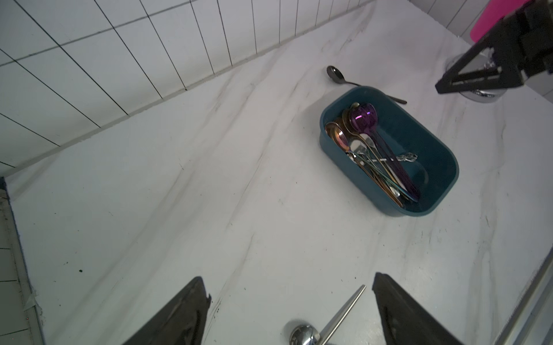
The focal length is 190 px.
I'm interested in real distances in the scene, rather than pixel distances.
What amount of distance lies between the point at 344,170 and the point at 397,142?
139 mm

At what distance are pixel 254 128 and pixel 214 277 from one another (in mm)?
270

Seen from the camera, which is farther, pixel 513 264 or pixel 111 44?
pixel 513 264

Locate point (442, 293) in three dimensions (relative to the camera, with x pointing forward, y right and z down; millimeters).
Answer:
(324, 260, 189)

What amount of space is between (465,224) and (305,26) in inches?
23.10

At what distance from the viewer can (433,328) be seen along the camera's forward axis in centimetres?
6.1

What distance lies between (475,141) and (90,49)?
74.6 centimetres

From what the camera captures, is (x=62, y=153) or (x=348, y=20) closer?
(x=62, y=153)

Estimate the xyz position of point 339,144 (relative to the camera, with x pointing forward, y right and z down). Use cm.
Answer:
(37.2, 10.2, -5.1)

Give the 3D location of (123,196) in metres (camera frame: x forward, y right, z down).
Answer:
(0.344, -0.288, 0.039)

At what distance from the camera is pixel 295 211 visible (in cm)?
35.5

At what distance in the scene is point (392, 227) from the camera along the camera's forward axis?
35.7 centimetres

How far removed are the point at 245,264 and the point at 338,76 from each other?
0.43 m

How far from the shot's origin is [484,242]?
359mm

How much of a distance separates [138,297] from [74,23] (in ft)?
1.22

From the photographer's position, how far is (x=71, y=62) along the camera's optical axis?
28.5cm

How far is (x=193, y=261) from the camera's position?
315mm

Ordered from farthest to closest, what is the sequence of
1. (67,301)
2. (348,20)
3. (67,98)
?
(348,20), (67,98), (67,301)

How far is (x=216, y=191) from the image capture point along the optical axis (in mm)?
359

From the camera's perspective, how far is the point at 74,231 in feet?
1.05

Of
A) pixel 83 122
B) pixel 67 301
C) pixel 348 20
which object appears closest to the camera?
pixel 67 301

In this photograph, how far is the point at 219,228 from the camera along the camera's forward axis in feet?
1.10

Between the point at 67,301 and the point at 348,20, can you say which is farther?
the point at 348,20
